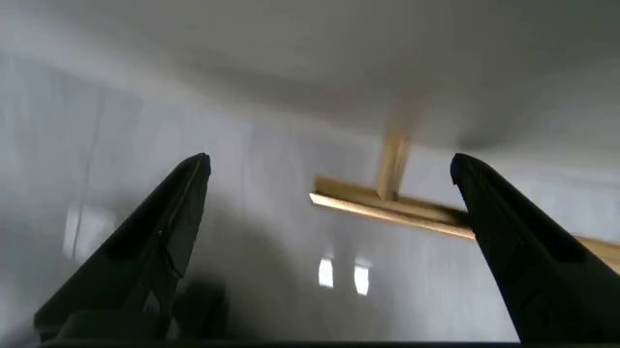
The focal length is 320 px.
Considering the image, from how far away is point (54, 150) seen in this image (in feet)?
1.741

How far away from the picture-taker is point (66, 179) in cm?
53.4

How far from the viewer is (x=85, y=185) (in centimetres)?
53.2

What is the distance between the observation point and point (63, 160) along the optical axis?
1.741ft

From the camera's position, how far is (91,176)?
528 mm

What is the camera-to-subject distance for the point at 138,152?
512 millimetres

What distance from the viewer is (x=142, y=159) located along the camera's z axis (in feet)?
1.688

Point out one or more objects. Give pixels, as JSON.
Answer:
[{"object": "brass handle", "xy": [407, 205]}]

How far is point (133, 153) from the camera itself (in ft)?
1.685
